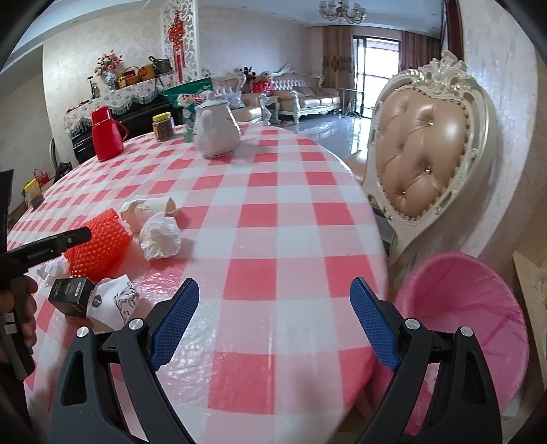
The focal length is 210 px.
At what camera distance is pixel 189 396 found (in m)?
0.124

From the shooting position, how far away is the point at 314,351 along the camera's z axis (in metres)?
0.159

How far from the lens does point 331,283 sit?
0.707ft

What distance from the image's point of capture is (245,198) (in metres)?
0.348

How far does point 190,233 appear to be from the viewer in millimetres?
287

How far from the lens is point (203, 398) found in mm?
124

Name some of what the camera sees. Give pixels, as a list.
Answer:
- pink bin (479, 307)

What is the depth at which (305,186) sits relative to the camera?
1.228 feet

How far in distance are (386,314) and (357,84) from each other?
5.877 m

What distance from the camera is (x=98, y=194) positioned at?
0.418 meters

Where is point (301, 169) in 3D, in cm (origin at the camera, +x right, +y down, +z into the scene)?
(5.4, -11.8, 43.0)

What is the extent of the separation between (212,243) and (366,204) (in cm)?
24.9

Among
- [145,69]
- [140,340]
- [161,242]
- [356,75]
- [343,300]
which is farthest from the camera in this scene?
[356,75]

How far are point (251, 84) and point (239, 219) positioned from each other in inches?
151.74

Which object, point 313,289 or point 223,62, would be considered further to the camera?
point 223,62

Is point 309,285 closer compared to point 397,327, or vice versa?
point 397,327

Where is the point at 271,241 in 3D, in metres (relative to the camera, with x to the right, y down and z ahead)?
(-0.005, 0.021, 0.269)

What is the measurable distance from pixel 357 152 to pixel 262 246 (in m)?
1.333
